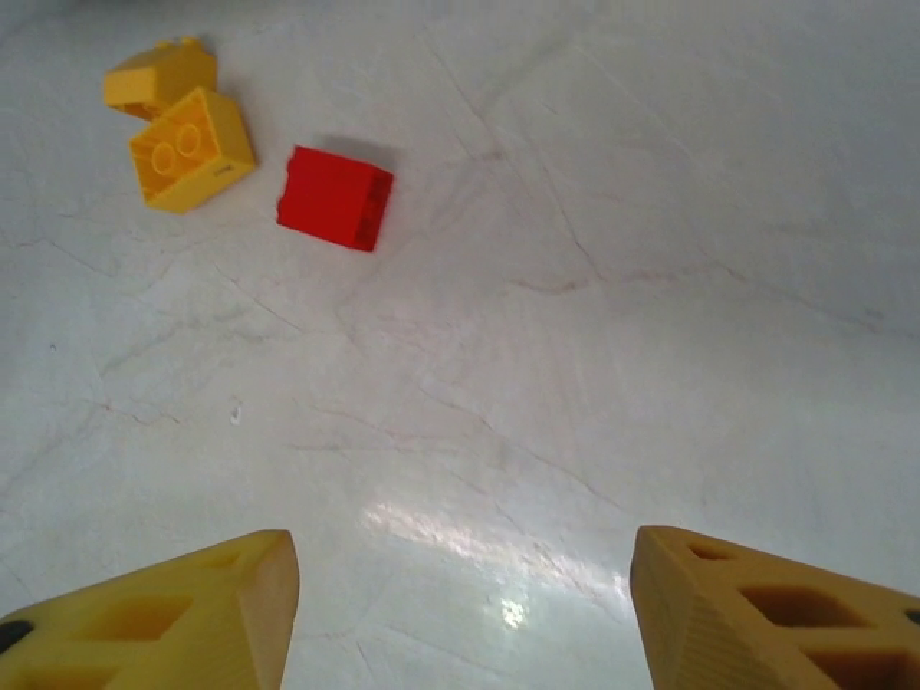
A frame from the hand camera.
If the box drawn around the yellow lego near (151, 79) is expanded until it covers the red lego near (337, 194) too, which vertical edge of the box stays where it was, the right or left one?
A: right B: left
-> B
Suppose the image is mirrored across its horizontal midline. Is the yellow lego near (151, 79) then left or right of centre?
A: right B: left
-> B
